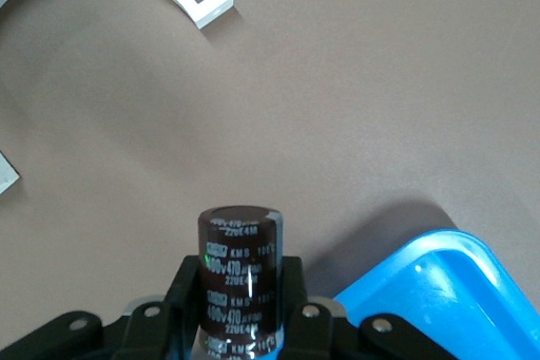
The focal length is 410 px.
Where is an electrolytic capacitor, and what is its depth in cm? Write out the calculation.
Location: (238, 252)
Opposite edges: (201, 283), (281, 283)
Size in the image = 281 - 201 = 80 px
Actual size ≈ 2.6 cm
Distance from the camera = focal length × actual size / size in the image = 410 × 2.6 / 80 = 13.3 cm
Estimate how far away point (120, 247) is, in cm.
27.0
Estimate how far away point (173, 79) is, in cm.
25.2
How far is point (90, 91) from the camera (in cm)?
25.1
